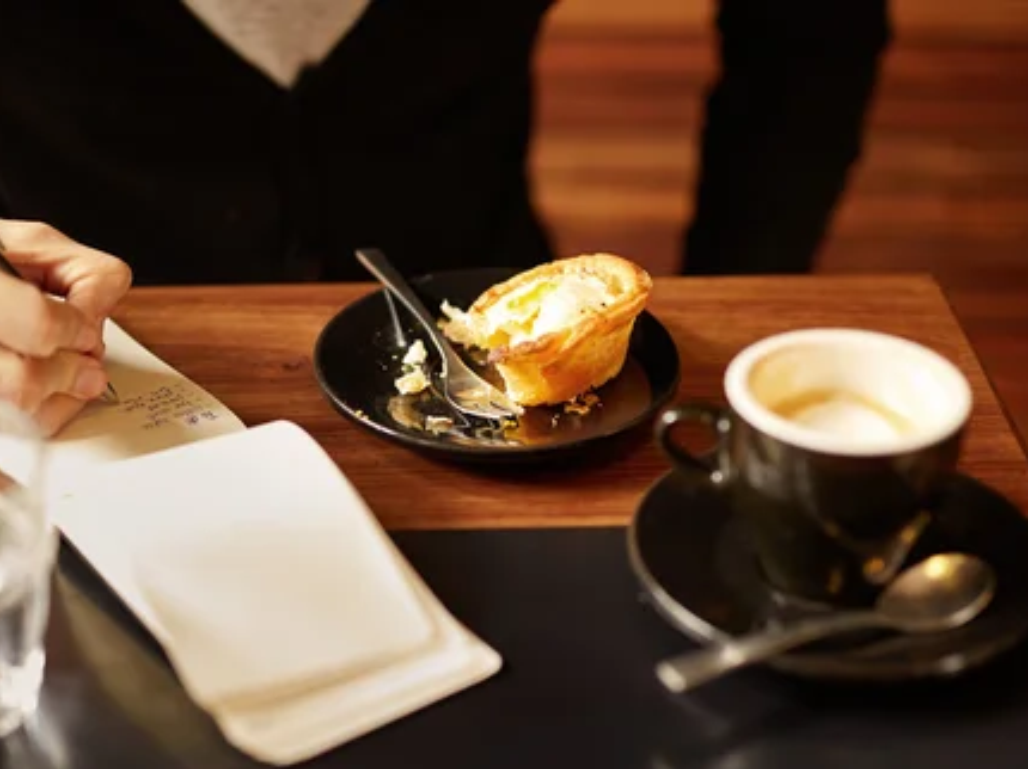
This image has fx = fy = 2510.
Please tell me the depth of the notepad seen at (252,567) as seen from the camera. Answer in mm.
The depth is 832 mm.
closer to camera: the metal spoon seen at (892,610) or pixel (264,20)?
the metal spoon seen at (892,610)
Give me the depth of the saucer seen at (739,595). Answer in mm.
About 813 mm from the camera.
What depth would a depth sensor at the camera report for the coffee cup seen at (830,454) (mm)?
Somewhere near 778 mm.
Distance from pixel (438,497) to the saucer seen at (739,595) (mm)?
About 128 mm.
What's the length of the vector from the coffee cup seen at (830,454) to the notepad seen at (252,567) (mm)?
About 194 mm, straight-line.
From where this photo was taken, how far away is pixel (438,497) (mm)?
Somewhere near 891 mm.
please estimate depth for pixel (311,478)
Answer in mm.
874 mm.
